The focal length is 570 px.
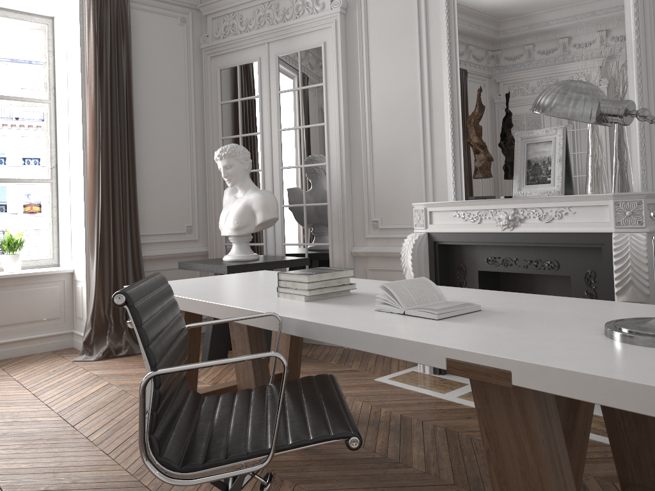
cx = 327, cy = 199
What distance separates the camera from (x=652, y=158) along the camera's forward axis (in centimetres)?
308

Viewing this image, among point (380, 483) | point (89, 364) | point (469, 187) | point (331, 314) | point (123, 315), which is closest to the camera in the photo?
point (331, 314)

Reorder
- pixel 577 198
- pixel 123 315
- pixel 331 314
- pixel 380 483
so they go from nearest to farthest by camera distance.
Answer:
1. pixel 331 314
2. pixel 380 483
3. pixel 577 198
4. pixel 123 315

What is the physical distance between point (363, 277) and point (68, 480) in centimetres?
263

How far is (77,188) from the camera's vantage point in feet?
16.0

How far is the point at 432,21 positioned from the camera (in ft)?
13.9

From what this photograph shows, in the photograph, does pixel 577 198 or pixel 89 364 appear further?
pixel 89 364

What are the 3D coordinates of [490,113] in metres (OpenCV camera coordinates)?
(1.11, -0.59, 3.84)

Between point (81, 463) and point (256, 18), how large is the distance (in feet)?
12.5

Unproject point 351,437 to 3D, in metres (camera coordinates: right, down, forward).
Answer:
(0.06, 0.58, 1.37)

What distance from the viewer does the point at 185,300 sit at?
2.45 metres

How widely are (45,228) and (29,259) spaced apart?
115 inches

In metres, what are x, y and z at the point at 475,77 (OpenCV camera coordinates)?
(1.03, -0.85, 3.93)

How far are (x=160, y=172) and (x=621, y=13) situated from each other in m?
3.87

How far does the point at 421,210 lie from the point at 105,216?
2.66 meters

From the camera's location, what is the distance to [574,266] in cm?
316

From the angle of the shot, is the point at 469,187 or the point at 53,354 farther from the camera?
the point at 53,354

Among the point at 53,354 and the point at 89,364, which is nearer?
the point at 89,364

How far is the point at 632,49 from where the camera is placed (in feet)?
10.3

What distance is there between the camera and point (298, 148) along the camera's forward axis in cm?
485

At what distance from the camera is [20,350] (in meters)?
4.69

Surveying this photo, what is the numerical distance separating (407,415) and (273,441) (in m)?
1.87

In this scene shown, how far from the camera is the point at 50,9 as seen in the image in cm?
509
